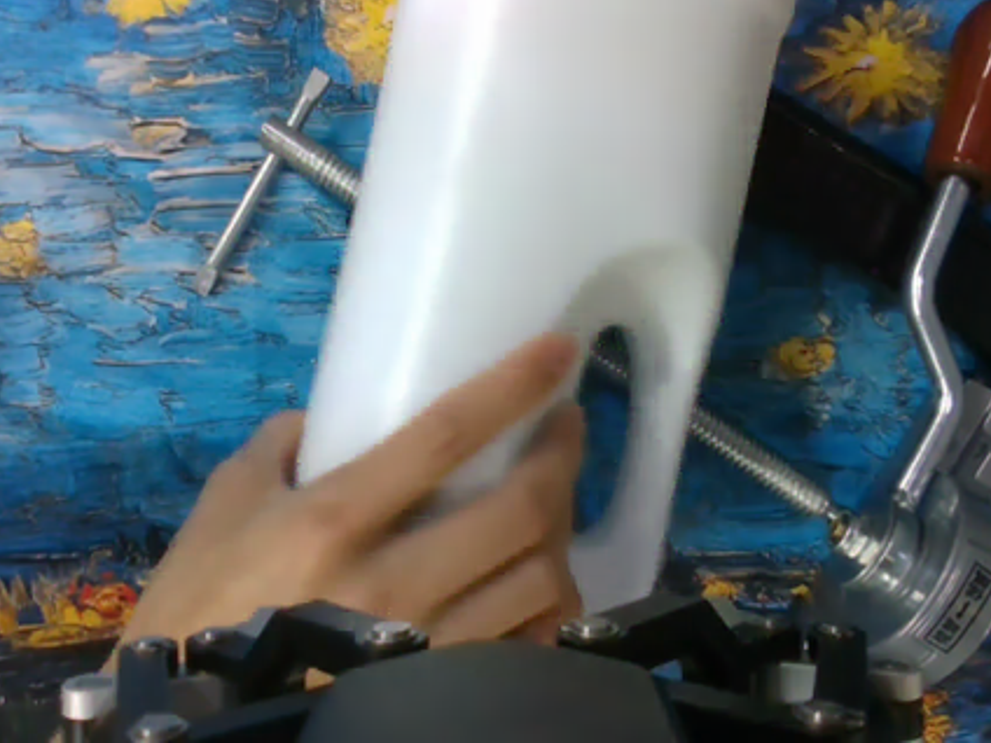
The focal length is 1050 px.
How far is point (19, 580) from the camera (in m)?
0.413
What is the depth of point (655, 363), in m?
0.314
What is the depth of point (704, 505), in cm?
41.8
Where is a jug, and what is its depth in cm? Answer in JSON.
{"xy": [594, 10], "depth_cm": 27.0}
